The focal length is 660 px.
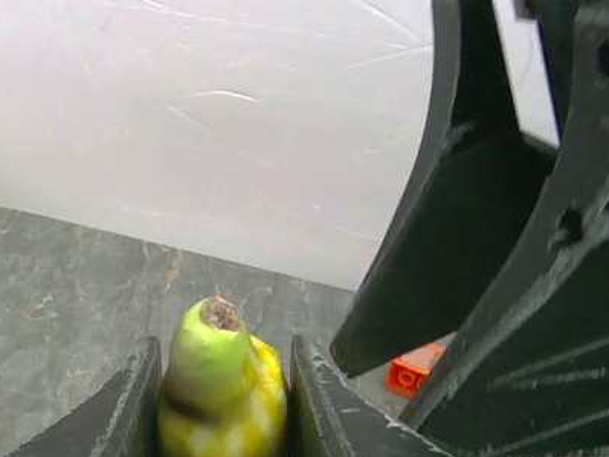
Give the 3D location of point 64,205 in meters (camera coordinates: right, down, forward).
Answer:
(-0.291, -0.028, 0.777)

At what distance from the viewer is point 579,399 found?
0.16m

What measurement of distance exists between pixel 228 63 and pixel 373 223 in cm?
21.1

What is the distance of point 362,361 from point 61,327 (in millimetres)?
443

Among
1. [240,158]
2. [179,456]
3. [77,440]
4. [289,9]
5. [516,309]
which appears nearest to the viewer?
[77,440]

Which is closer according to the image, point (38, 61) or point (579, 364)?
point (579, 364)

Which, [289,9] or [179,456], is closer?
[179,456]

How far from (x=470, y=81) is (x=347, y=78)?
1.388 feet

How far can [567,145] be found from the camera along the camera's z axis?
143mm

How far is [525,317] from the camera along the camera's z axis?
0.15 metres

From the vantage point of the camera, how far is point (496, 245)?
0.699 feet

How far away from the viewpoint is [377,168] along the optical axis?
642mm

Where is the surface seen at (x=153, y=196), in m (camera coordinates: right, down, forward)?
(-0.171, -0.036, 0.733)

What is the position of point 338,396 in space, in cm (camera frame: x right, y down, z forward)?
(0.5, 2.7, 10.6)

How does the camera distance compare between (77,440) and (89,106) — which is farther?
(89,106)

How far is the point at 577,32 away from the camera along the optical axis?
0.14 meters

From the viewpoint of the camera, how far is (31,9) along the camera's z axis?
654 millimetres

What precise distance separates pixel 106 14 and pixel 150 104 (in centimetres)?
9.5

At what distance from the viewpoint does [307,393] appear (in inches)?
4.25

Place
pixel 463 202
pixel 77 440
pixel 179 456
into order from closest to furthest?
1. pixel 77 440
2. pixel 179 456
3. pixel 463 202

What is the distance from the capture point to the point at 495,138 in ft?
0.66

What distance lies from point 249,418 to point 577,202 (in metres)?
0.08

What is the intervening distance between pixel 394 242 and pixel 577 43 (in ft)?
0.28
